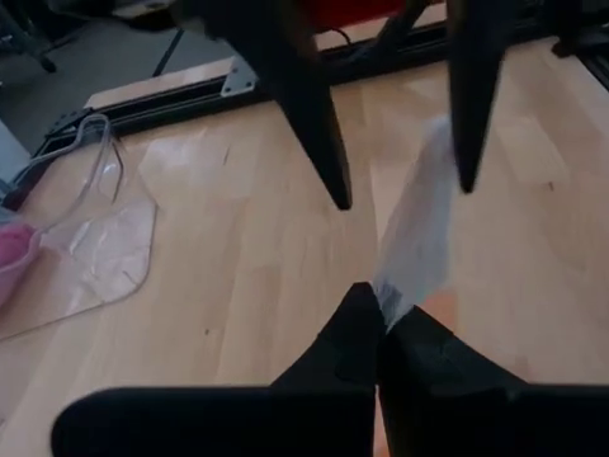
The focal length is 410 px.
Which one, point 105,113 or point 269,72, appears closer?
point 269,72

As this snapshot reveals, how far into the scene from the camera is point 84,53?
3.705 m

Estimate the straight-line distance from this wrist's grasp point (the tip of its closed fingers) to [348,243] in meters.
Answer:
0.250

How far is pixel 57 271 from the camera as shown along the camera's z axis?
45.1 centimetres

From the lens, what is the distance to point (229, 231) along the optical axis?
0.413 metres

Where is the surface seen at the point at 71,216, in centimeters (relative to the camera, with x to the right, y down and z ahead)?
(-28.1, -1.4, 51.7)

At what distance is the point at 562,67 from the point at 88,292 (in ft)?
1.820

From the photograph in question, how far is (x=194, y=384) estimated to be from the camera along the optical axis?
1.011 ft

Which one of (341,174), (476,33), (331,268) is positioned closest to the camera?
(476,33)

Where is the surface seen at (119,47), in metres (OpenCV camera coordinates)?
(-1.535, -1.512, 3.546)

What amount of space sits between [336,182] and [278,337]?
0.675 feet

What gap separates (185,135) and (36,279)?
250mm

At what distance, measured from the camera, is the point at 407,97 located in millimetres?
483

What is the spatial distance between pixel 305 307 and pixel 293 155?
204 mm

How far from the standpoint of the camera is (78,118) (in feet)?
2.226

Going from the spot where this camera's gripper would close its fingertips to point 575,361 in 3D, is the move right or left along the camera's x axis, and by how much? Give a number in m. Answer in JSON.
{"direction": "right", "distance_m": 0.148}

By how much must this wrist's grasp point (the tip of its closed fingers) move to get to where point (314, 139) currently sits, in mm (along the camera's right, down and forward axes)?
(-15, -48, 22)

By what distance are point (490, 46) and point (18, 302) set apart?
48.5 centimetres

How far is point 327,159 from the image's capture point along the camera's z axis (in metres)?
0.132

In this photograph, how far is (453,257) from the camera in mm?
315

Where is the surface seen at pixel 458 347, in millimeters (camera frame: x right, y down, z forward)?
(26, 20, 68)

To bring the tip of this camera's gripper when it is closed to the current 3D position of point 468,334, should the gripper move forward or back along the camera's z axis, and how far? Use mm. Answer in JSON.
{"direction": "forward", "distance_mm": 162}

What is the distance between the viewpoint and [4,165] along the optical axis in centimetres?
236.2

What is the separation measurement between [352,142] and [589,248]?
0.835 feet

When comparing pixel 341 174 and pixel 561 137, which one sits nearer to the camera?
pixel 341 174

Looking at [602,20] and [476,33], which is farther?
[602,20]

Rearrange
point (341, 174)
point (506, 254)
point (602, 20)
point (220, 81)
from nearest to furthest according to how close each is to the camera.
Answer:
point (341, 174) < point (506, 254) < point (602, 20) < point (220, 81)
